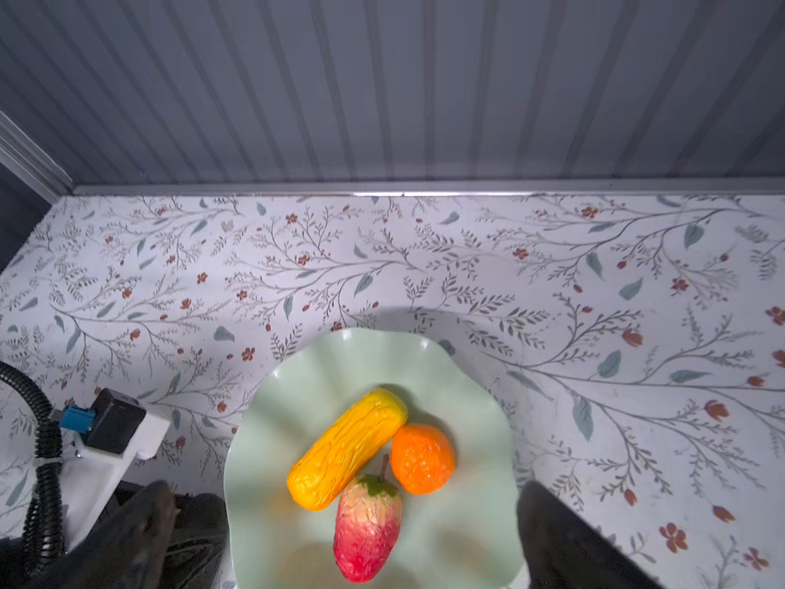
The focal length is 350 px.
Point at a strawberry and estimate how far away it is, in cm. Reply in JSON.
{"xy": [369, 513], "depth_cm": 25.5}
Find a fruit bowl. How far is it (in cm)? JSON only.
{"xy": [455, 561], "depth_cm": 24.2}
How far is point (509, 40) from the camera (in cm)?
33.9
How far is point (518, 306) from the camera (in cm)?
36.1
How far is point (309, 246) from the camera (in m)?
0.463
